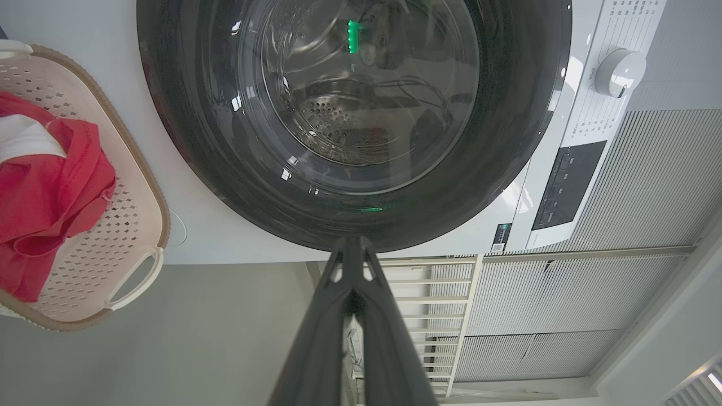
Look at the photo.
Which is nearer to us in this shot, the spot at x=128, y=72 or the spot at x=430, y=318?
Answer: the spot at x=128, y=72
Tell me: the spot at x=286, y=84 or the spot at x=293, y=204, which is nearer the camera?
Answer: the spot at x=286, y=84
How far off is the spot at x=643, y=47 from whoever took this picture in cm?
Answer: ~29.9 centimeters
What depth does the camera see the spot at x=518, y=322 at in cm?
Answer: ~190.9 centimeters
